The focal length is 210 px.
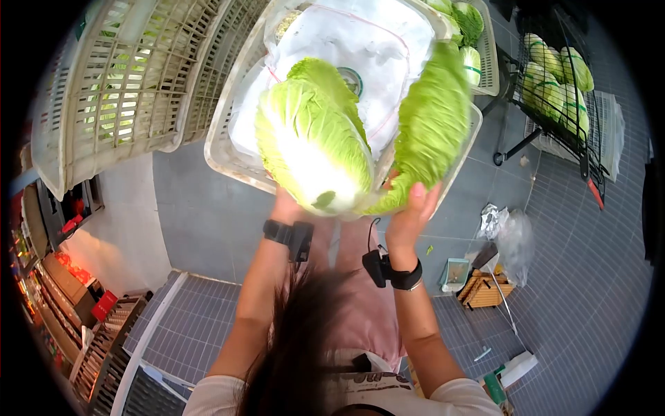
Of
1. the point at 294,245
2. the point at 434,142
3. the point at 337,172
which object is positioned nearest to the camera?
the point at 434,142

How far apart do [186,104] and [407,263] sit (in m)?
0.571

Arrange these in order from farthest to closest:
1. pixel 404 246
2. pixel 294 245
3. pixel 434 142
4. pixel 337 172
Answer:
pixel 294 245 > pixel 404 246 > pixel 337 172 > pixel 434 142

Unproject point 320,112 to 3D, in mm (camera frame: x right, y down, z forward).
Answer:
(-15, -117, 231)

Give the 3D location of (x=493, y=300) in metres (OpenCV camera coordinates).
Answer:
(1.583, 0.879, 1.529)

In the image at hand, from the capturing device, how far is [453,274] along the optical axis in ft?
5.322

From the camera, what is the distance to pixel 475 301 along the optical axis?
5.113 feet

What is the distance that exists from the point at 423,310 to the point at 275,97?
39.9cm

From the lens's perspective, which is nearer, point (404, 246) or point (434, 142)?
point (434, 142)

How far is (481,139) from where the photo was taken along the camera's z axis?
1.192 m

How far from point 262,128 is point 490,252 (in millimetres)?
1889

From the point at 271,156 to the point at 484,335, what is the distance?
2.018 meters

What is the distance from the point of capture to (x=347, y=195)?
10.64 inches

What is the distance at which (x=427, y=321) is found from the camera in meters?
0.317

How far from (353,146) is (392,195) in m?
0.076

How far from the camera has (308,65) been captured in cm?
29.8

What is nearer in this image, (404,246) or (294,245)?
(404,246)

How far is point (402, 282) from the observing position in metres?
0.303

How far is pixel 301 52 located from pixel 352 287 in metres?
0.574

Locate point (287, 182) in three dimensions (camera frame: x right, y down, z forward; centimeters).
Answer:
(-6.3, -4.1, 28.6)

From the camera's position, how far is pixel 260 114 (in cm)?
25.5

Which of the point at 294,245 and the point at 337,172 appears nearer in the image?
the point at 337,172

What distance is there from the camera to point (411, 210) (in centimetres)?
23.6
